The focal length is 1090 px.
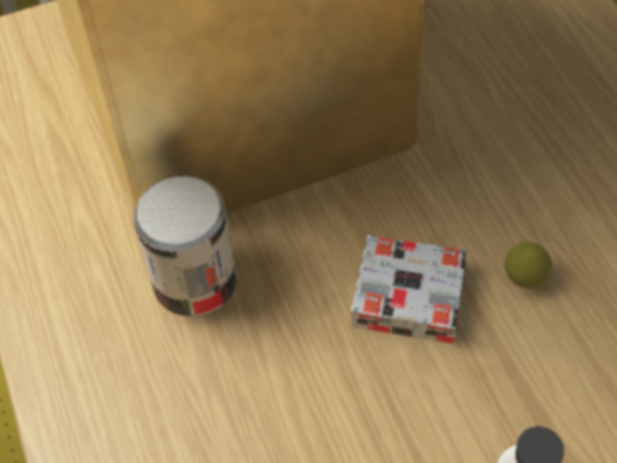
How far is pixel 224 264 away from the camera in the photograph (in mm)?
905

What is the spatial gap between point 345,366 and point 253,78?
0.249m

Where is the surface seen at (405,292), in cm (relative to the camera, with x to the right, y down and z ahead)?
(8.1, 5.1, 91.6)

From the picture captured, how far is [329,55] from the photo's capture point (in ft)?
2.920

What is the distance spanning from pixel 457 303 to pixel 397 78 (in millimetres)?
202

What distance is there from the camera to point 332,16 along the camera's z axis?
0.856m

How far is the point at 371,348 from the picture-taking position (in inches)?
36.12

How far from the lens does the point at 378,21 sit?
2.890 ft

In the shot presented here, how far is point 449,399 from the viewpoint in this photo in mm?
889

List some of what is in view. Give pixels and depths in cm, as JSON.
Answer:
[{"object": "can", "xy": [187, 245], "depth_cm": 85.4}, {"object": "ball", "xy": [528, 264], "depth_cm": 91.5}, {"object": "box", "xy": [408, 288], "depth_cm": 91.7}]

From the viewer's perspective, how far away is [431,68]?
1.096m

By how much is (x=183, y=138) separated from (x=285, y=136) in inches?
3.85

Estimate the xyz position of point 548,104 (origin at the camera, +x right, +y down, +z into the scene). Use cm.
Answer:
(23.5, -12.4, 106.2)

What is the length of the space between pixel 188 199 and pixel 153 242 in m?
0.047

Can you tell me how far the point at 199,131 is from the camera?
2.954 feet
